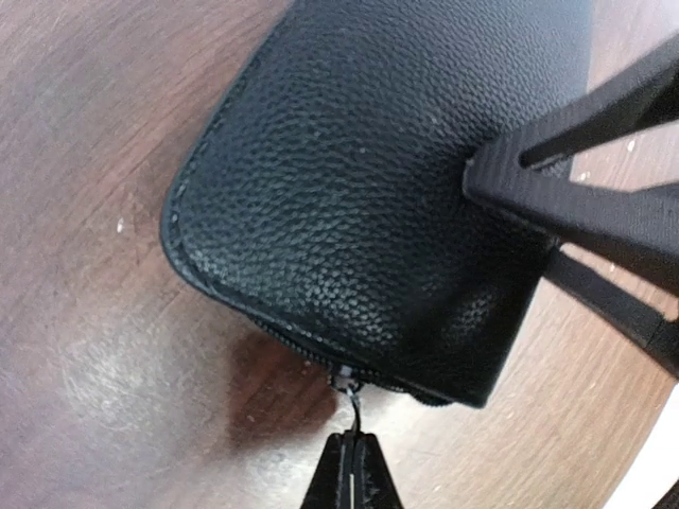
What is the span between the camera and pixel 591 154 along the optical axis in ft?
0.47

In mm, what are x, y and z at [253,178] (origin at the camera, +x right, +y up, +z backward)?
(-21, 19, -75)

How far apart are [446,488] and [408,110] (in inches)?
5.53

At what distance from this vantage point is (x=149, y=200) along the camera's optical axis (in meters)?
0.09

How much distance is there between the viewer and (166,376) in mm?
96

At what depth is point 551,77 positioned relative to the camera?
103mm

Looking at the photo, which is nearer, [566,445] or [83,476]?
[83,476]

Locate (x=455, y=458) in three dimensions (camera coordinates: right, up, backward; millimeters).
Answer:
(43, -78, -125)

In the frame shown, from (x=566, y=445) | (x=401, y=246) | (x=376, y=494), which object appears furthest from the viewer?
(x=566, y=445)

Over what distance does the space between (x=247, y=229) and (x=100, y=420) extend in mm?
84

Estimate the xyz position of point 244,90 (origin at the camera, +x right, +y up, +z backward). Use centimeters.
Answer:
(-2.4, 4.1, -7.4)

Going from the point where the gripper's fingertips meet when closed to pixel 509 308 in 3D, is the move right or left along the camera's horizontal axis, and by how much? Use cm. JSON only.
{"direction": "right", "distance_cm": 4.6}

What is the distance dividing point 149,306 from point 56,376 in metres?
0.04

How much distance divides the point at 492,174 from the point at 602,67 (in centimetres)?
15.5

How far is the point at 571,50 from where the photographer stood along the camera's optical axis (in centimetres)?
11.0

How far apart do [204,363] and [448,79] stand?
0.354ft

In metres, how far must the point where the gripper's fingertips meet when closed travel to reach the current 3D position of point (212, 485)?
0.05

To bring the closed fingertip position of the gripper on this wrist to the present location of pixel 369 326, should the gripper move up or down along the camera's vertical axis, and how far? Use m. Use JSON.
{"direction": "up", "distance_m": 0.039}

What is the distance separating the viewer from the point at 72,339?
8.7cm

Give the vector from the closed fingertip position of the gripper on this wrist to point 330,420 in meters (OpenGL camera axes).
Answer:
(-0.007, 0.002, -0.018)

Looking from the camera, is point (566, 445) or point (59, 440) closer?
point (59, 440)

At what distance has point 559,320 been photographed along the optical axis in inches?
5.42

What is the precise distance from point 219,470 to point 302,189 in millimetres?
94

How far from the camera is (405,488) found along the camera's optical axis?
120 millimetres

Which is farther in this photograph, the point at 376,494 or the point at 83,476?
the point at 83,476

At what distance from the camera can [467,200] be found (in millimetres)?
90

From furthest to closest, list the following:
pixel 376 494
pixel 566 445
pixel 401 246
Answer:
pixel 566 445, pixel 401 246, pixel 376 494
